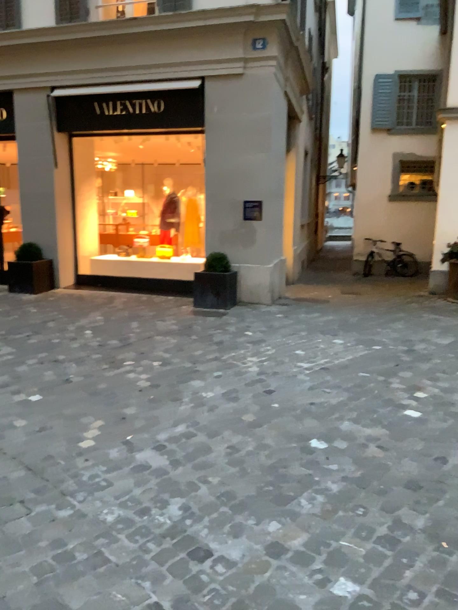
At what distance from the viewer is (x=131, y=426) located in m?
3.14

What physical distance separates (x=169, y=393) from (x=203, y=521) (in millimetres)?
1580

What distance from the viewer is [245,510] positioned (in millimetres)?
2275

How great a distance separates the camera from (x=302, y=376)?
4094 mm

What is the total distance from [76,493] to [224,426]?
1024 millimetres

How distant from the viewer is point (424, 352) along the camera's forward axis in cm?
486

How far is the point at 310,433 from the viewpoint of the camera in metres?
3.05

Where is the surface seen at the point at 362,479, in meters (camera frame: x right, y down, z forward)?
(0.67, 0.90, 2.54)

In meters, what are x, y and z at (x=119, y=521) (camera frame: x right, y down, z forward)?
(-0.47, 0.96, 2.19)

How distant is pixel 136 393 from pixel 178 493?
1.38 m

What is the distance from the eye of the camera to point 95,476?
2.56 m

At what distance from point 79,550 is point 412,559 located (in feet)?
4.27

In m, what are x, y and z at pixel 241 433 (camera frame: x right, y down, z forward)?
(0.08, 0.81, 3.05)

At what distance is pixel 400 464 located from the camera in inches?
105

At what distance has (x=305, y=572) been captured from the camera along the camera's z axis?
6.23 feet

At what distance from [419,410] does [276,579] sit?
1.91 meters

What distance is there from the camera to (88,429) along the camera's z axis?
3.11 metres
